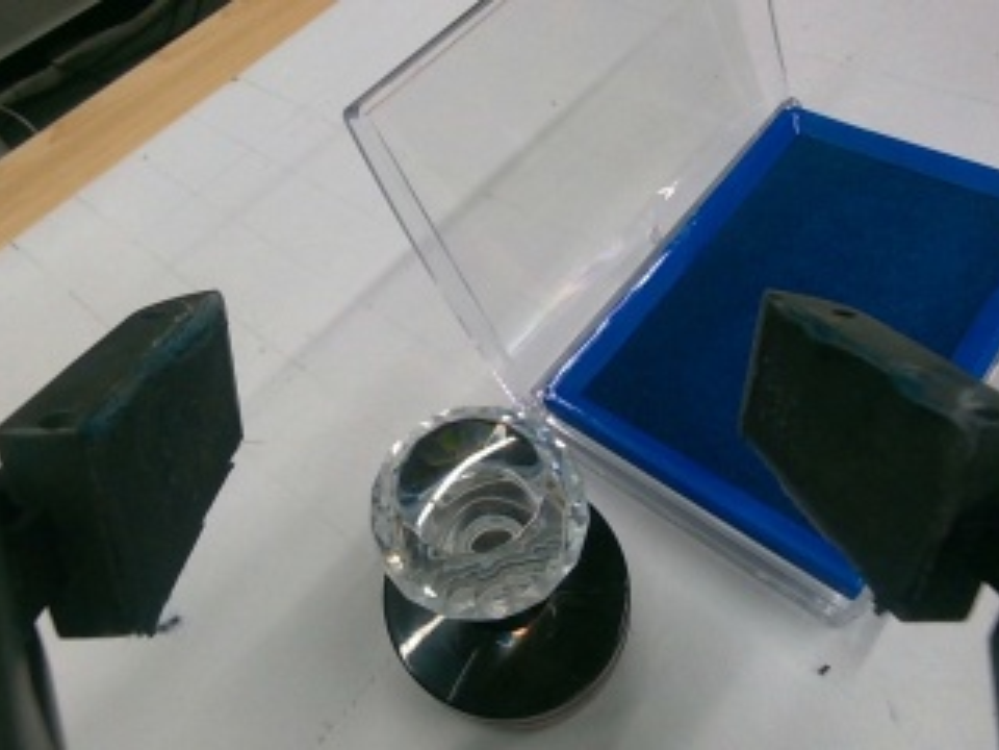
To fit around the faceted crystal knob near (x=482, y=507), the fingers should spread 0.032 m.
